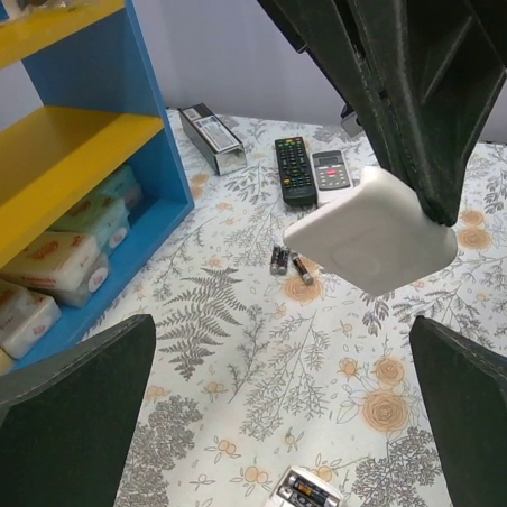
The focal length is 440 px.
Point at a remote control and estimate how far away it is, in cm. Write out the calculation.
Pixel: (292, 159)
Edge pixels: (279, 175), (310, 169)
Span in the image = √((310 - 279)² + (175 - 169)²) = 32 px
Real span ≈ 4.5 cm
Distance = focal length × real span / span in the image = 440 × 4.5 / 32 = 61.9 cm
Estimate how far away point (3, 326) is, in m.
0.43
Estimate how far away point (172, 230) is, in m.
0.60
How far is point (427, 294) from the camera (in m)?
0.48
